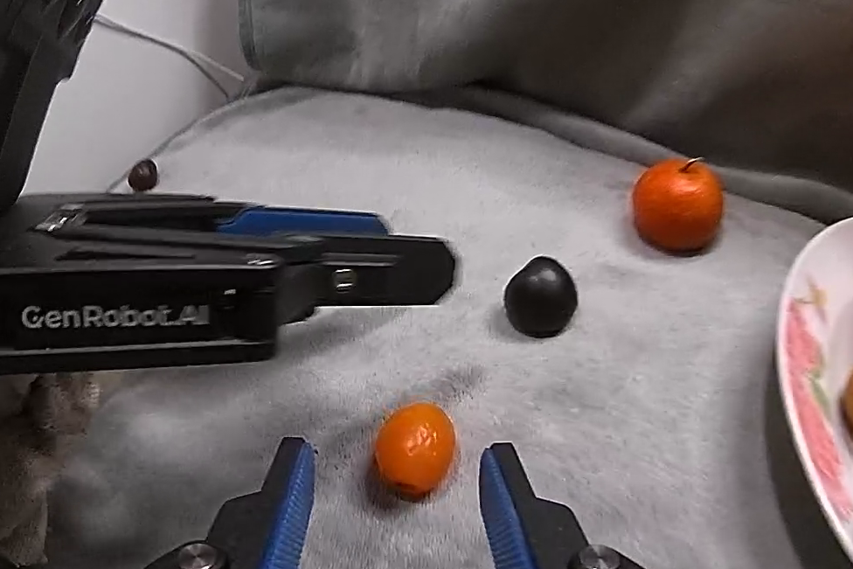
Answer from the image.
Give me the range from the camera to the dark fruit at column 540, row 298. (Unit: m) 0.184 meters
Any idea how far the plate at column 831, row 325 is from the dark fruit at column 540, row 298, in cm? 11.0 centimeters
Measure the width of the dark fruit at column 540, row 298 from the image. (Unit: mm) 28 millimeters
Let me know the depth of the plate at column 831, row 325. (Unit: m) 0.140 meters
